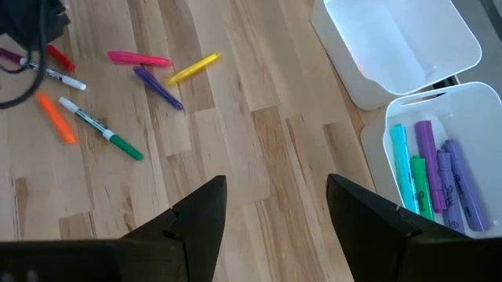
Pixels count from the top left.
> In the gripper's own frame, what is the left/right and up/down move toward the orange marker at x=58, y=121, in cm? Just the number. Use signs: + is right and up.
[-26.5, -3.4]
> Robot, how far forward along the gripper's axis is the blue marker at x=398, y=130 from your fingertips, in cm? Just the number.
22.6
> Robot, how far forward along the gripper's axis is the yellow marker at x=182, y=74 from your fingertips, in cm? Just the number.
26.3
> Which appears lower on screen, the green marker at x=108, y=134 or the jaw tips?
The jaw tips.
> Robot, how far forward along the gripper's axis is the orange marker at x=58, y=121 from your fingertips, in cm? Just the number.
21.8
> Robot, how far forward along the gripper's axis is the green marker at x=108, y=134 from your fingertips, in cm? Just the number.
21.2
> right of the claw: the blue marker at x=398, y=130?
Yes.
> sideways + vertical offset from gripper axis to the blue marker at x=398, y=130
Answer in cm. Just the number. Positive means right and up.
[18.0, -4.9]
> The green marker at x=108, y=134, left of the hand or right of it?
left
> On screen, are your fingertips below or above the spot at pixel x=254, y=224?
Above.
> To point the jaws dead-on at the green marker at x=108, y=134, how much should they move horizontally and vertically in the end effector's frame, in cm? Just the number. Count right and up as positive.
[-20.0, -5.0]
